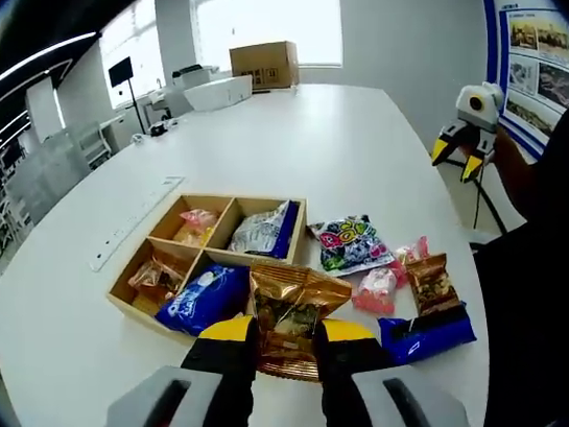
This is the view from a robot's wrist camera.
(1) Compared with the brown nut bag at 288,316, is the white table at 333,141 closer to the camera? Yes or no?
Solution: No
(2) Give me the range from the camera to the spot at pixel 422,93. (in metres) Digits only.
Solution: 1.649
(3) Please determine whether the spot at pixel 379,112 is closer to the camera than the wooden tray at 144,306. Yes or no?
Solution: No
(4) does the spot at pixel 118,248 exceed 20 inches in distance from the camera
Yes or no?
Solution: No
